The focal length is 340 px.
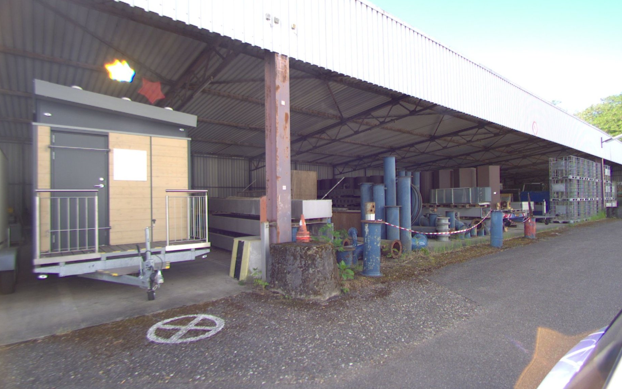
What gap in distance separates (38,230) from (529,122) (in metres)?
16.0

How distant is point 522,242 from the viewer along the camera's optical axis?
1055 cm

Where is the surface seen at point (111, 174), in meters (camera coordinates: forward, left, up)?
(5.90, 3.56, 0.34)

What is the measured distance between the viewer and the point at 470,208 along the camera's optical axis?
45.0 ft

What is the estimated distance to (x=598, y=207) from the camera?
21.4 metres

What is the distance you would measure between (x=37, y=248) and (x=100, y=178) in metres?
1.38

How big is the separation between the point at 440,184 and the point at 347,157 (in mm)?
9875

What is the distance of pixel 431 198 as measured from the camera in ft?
49.7

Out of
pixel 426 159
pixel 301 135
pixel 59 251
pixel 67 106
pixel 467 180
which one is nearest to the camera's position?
pixel 59 251

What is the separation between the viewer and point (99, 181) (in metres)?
5.86

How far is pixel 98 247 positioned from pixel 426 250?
7.05m

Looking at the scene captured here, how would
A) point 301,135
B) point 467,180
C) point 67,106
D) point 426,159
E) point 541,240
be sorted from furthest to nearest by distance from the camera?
point 426,159 > point 301,135 > point 467,180 > point 541,240 > point 67,106

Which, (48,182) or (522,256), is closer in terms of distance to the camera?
(48,182)

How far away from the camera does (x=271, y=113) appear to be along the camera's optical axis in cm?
610

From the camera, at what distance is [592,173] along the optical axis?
20447 millimetres

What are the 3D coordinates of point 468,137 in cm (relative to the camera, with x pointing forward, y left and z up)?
(2216, -1022, 353)

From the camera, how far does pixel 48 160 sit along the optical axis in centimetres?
535

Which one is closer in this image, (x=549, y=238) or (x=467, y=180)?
(x=549, y=238)

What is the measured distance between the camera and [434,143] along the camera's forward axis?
74.6 ft

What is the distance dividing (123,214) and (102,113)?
5.79ft

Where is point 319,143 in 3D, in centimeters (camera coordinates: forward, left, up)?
(2016, -52, 292)

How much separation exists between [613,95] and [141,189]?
69.0 m

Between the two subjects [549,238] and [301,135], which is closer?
[549,238]
